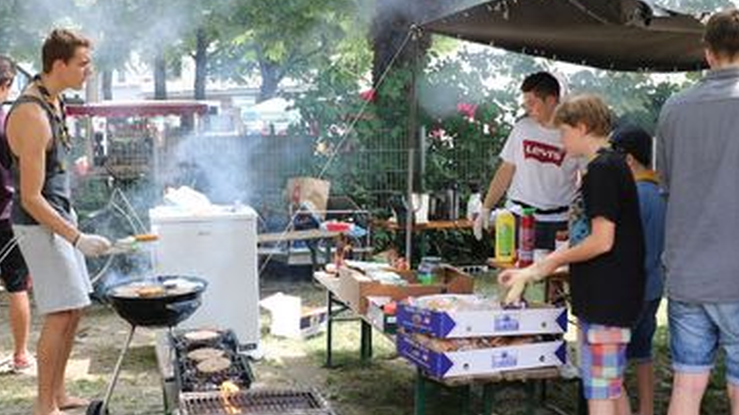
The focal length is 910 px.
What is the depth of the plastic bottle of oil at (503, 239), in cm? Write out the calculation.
Edges: (505, 208), (505, 263)
Real size ≈ 37.4 cm
Size in pixels = 263 - 208 = 55 px
Distance from the camera = focal length * real size / size in pixels = 910 * 37.4 / 55 = 618.8 cm
